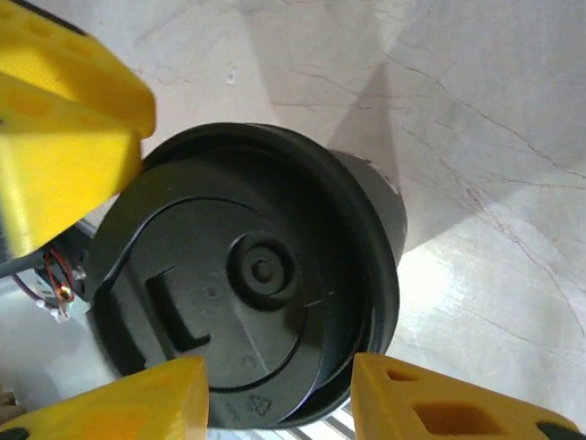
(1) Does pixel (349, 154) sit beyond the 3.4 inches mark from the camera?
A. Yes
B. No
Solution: A. Yes
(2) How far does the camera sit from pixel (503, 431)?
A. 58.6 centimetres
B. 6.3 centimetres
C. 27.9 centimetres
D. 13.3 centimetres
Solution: B. 6.3 centimetres
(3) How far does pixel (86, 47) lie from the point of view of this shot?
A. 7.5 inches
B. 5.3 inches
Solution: B. 5.3 inches
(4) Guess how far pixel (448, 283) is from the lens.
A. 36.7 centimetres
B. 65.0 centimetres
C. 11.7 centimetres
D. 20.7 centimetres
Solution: D. 20.7 centimetres
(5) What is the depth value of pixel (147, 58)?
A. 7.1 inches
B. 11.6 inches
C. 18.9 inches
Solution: B. 11.6 inches
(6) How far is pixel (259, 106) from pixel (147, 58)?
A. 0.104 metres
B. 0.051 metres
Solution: A. 0.104 metres
